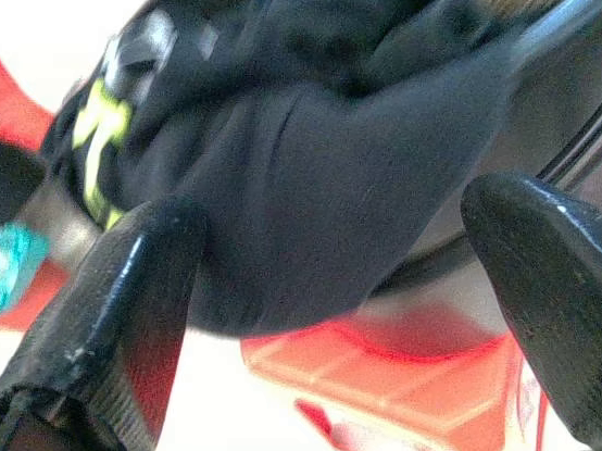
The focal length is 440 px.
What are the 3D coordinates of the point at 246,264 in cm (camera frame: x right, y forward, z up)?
(-1.3, 10.7, -1.0)

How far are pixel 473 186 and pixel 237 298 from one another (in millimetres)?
60

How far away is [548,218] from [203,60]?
11.6 centimetres

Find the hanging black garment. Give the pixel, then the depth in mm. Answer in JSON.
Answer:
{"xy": [318, 180], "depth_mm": 105}

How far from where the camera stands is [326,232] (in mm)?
105

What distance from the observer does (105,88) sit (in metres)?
0.16

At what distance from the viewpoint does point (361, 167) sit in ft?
0.33

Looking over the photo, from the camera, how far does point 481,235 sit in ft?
0.31

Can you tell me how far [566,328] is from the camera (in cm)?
7.0

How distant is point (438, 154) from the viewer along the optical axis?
9.7cm

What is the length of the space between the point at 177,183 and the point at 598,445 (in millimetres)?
103

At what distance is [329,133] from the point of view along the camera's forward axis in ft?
0.34

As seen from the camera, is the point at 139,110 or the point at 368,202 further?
the point at 139,110

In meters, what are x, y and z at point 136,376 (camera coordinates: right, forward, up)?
(-0.024, 0.063, -0.022)

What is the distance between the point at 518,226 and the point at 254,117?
6.8 cm

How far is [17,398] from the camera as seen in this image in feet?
0.18

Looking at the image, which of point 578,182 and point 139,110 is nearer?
point 139,110

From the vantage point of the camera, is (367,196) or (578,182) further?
(578,182)
